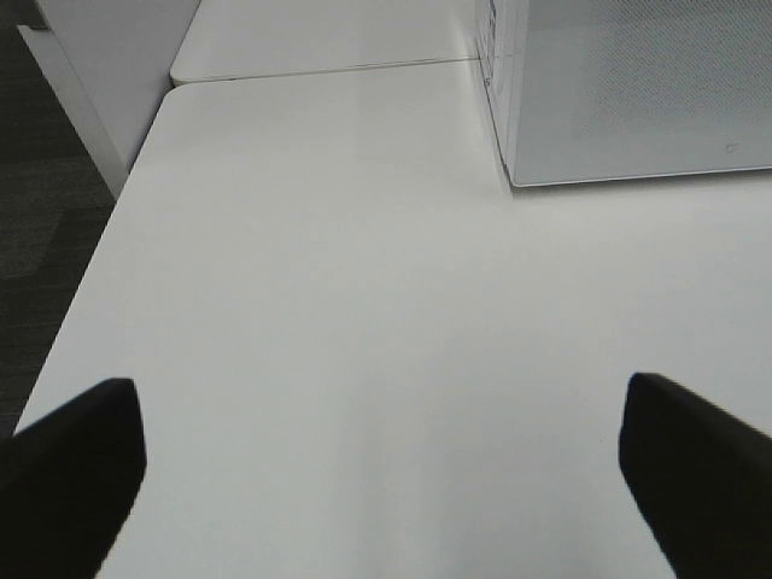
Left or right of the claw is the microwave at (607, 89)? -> right
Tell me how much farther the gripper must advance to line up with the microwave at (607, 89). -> 35.0 centimetres
